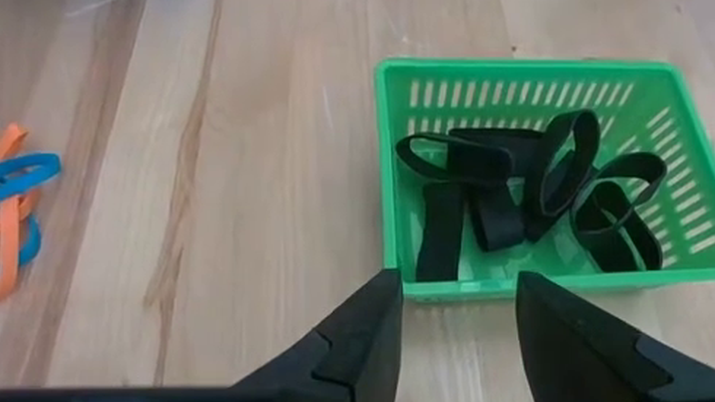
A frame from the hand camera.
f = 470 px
Operator: In the direction the fingers point, how far is the green basket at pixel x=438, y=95 ahead of the jaws? Tell me briefly.
Robot: About 5.7 inches, forward only.
Operator: Compute the x-y correction (end-effector frame, no approach) needed to point the gripper at the green basket. Reply in plain English.
Robot: 0.0 inches left and 1.0 inches up to line up with the green basket.
